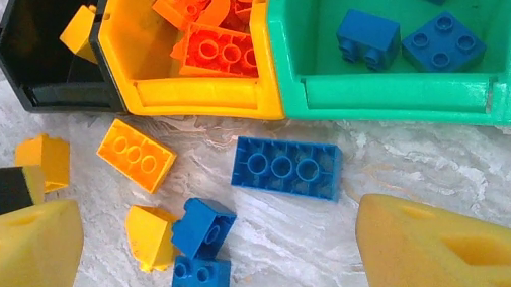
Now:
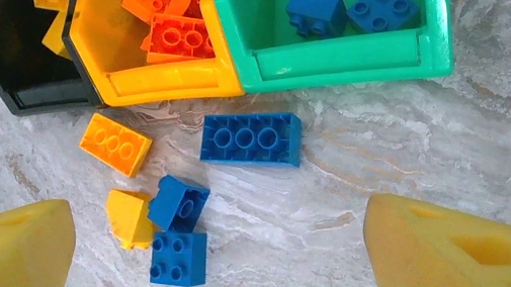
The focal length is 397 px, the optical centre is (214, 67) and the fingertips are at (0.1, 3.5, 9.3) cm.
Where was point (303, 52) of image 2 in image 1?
[357, 83]
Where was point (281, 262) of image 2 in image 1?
out of view
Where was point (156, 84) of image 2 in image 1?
[187, 97]
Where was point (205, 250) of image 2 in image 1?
[228, 279]
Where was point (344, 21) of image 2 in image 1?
[396, 50]
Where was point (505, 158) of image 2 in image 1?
out of view
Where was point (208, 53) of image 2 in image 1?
[247, 70]
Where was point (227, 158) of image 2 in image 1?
[261, 185]
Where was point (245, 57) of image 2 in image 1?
[292, 82]
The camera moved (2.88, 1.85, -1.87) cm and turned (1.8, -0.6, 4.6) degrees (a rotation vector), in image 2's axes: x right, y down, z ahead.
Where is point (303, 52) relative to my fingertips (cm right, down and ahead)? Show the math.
In image 1: (357, 83)
Lens distortion: small
Corrected for the turn = (357, 83) rotated by (-1.8, 0.6, -4.6) degrees = (363, 84)
Shift in x = 363 - 303 = 60 px
Pixels from centre = 363 - 214 = 149 px
Depth = (focal length * move right - pixels from centre * move ahead) / shift = (397 * 2.88 - 149 * (-1.87)) / 60 = (1143.36 - (-278.63)) / 60 = 1421.99 / 60 = 23.7 cm
Right of the camera = (x - centre x) * depth / focal length = (303 - 214) * 23.7 / 397 = 5.3 cm
Down from the camera = (y - centre y) * depth / focal length = (52 - 67) * 23.7 / 397 = -0.9 cm
From the fingertips = (right, down, depth) - fingertips = (5.3, -0.9, 23.7) - (0.1, 3.5, 9.3) = (5.2, -4.4, 14.4) cm
Between the fingers? no
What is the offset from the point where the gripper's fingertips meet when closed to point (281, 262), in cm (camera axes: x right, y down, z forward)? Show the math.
In image 1: out of view, so can't triangulate
Depth by eye ~ 24.1 cm
Right of the camera ~ 4.1 cm
Down from the camera ~ 12.0 cm
From the fingertips = (right, down, depth) - fingertips = (4.1, 12.0, 24.1) - (0.1, 3.5, 9.3) = (4.0, 8.5, 14.8) cm
Between the fingers? no
